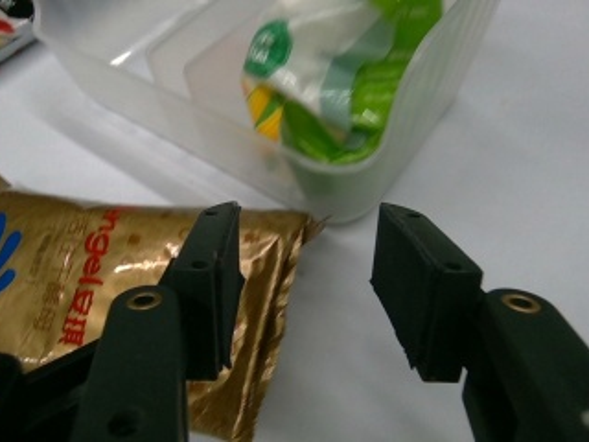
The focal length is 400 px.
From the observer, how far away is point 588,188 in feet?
0.636

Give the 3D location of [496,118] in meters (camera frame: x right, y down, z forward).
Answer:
(0.109, -0.056, 0.223)

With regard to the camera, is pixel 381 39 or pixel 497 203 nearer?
pixel 381 39

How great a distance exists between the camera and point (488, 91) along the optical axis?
235mm

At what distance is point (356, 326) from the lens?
0.542ft

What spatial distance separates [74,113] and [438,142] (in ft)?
0.747

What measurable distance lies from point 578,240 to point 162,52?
27.4 cm

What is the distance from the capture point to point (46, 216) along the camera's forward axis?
16.9 cm

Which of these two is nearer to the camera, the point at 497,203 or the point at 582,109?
the point at 497,203

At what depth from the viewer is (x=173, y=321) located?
0.212 feet

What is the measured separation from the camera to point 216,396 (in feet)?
0.417

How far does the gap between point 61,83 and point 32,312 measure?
192 mm

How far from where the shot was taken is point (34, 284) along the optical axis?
15.8cm

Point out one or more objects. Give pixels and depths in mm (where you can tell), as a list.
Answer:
- green pouch (324, 83): 136 mm
- tub (400, 139)
- gold pouch (76, 284): 155 mm

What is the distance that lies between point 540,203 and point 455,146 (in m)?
0.049

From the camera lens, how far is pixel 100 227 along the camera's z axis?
162 millimetres

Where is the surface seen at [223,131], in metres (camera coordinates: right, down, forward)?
(-0.031, -0.039, 0.174)

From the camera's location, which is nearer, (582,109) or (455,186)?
(455,186)
